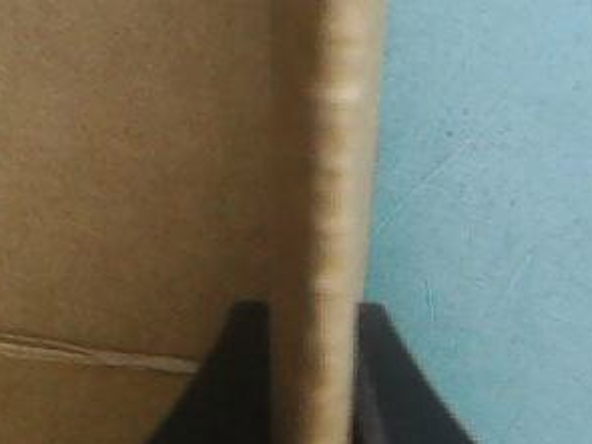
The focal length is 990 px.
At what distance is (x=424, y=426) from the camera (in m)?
0.09

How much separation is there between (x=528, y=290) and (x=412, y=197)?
49 millimetres

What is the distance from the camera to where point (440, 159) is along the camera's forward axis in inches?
13.49

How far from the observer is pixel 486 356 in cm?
33.8

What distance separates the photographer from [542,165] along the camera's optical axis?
34.2 centimetres

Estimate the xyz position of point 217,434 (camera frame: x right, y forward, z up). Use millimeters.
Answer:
(-7, 90, -19)

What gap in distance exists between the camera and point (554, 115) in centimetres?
34.3

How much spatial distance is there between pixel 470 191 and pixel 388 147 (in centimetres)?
3.2

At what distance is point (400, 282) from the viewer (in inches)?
13.39

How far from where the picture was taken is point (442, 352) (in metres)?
0.34

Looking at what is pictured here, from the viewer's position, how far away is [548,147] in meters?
0.34

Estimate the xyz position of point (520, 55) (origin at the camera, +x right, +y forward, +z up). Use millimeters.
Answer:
(79, 345, 59)

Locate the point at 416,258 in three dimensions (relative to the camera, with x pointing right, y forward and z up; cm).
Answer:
(4.1, 34.0, -1.2)

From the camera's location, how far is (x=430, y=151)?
343mm
